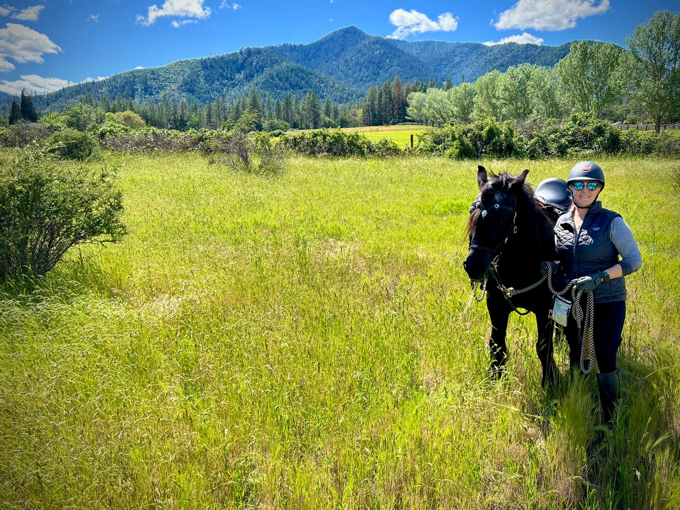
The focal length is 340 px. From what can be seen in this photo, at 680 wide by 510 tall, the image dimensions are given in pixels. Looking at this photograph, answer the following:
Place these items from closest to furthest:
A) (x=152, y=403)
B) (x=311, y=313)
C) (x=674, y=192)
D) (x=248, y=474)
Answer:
(x=248, y=474) → (x=152, y=403) → (x=311, y=313) → (x=674, y=192)

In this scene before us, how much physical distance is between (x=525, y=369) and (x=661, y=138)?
28172mm

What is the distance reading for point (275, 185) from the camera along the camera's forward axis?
532 inches

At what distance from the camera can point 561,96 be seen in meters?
50.6

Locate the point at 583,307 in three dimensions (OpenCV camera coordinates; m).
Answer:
(2.09, 0.45, 2.93)

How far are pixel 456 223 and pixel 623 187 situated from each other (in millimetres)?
8847

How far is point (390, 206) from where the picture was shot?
10805 mm

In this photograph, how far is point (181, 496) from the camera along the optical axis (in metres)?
2.33

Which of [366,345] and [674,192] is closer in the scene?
[366,345]

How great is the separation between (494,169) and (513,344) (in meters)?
14.2

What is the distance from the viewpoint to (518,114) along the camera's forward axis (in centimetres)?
5531

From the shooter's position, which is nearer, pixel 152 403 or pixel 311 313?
pixel 152 403

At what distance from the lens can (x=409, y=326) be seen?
437cm

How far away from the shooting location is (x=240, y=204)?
1063cm

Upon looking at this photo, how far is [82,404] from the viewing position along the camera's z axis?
2947mm

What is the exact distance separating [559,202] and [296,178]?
12.1m

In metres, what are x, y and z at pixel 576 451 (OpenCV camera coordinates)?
(1.90, 1.57, 2.74)

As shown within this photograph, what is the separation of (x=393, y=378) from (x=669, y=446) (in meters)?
2.27

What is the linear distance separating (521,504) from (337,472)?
1.33 m

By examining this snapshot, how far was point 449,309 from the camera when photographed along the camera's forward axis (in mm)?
4832

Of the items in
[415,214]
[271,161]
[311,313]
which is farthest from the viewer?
[271,161]

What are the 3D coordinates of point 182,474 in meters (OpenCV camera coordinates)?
(-1.17, 1.63, 2.54)
